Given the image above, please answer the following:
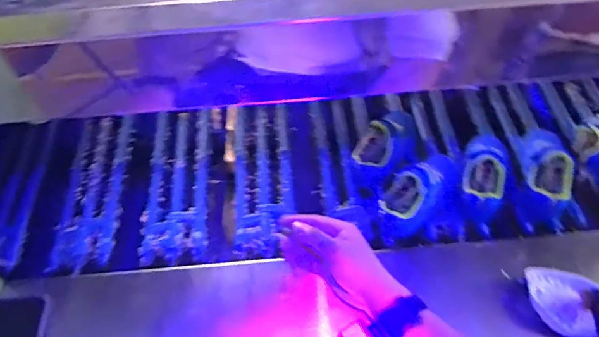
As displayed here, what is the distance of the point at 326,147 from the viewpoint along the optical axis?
764 millimetres

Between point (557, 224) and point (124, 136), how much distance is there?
708 mm

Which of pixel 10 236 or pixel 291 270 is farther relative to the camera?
pixel 10 236

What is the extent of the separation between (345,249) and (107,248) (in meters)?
0.366

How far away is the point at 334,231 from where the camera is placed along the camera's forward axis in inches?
21.80

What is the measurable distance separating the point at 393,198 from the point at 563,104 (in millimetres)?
392

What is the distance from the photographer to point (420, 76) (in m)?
0.758

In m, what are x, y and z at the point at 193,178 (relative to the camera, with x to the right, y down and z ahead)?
(-0.173, 0.017, 0.741)

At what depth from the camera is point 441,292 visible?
615mm

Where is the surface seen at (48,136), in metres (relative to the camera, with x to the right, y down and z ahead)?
(-0.448, -0.056, 0.807)

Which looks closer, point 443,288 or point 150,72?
point 443,288

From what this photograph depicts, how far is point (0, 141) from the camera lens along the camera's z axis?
787 millimetres

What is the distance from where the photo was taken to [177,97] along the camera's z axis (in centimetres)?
80.1

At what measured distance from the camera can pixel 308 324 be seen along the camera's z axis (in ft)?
1.919

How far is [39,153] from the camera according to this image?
0.790 meters

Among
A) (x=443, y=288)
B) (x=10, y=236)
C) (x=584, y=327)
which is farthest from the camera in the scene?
(x=10, y=236)

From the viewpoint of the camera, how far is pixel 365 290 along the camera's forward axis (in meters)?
0.535

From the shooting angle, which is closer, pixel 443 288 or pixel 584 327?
pixel 584 327

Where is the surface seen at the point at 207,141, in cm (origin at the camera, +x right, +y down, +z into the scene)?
(-16.0, -4.6, 78.5)

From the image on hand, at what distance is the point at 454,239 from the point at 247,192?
324 millimetres

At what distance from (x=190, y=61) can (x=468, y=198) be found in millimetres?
522

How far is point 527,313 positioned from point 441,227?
16.3 cm

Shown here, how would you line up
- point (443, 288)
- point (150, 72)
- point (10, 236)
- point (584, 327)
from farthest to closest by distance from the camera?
point (150, 72) → point (10, 236) → point (443, 288) → point (584, 327)
